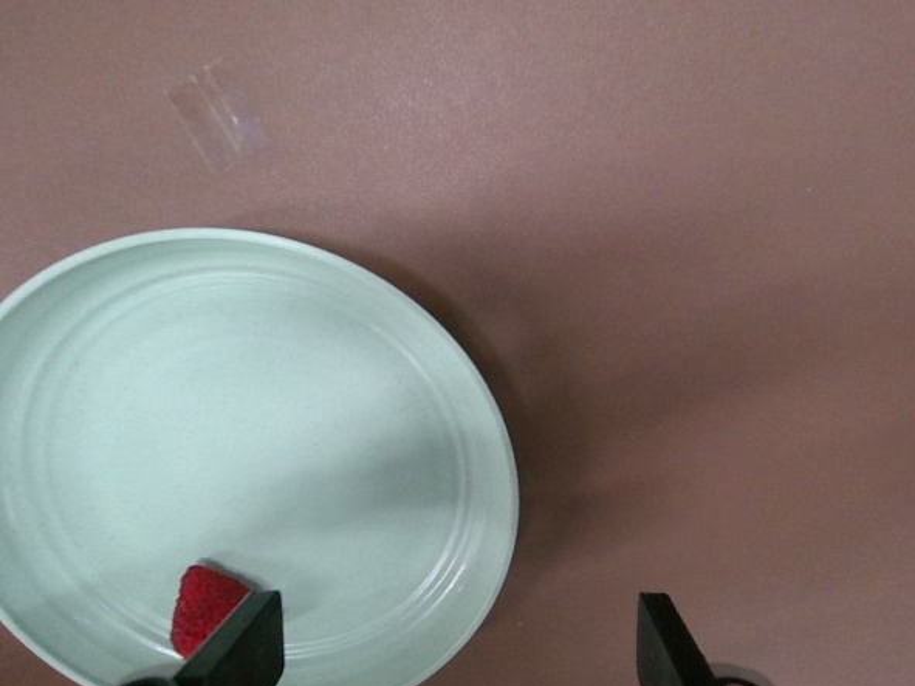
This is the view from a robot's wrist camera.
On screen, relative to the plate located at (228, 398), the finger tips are lower.
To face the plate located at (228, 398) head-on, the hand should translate 9.1 cm to the left and 4.9 cm up.
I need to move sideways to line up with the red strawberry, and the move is 10.0 cm to the left.
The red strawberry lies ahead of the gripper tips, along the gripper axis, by 6.2 cm.
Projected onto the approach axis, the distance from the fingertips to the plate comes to 6.2 cm.
